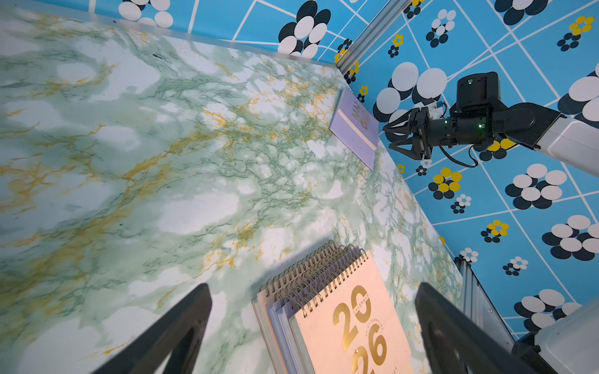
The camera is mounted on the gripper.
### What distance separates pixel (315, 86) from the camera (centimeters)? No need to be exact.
Depth: 54 centimeters.

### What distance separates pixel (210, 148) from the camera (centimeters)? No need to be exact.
Depth: 27 centimeters.

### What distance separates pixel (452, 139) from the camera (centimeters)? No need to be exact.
Depth: 43 centimeters.

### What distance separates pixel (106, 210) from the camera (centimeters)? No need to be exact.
Depth: 18 centimeters.

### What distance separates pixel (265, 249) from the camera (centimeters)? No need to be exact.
Depth: 26 centimeters.

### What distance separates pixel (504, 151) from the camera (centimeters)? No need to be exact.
Depth: 56 centimeters.

